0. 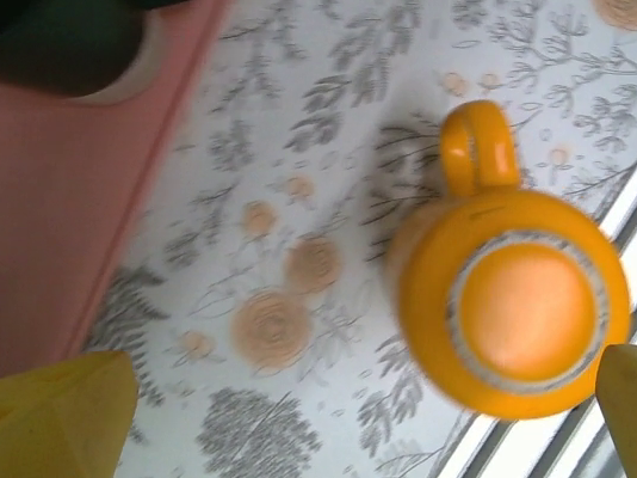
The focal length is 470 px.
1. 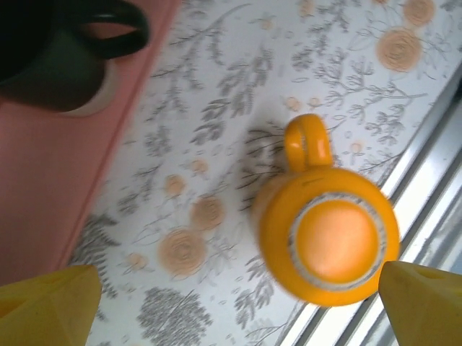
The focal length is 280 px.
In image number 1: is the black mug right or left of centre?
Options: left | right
left
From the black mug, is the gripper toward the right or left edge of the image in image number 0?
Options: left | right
right
